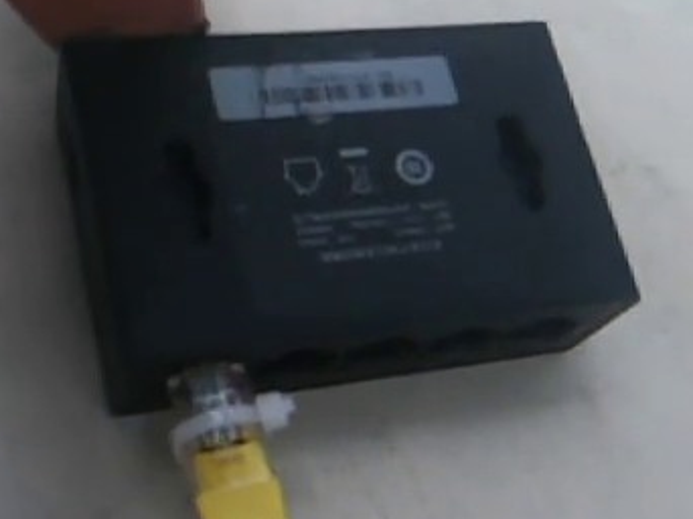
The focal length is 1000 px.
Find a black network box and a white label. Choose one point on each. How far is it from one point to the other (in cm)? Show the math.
Black network box: at (327, 209), depth ≈ 14.9 cm
White label: at (286, 90), depth ≈ 15.5 cm
Difference across the image ≈ 2.0 cm
Depth difference = 15.5 - 14.9 = 0.6 cm
Straight-line distance = √(difference across the image² + depth difference²) = √(2.0² + 0.6²) = 2.1 cm
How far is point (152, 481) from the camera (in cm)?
15.3
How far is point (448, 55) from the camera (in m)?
0.165
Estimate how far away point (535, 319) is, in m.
0.156
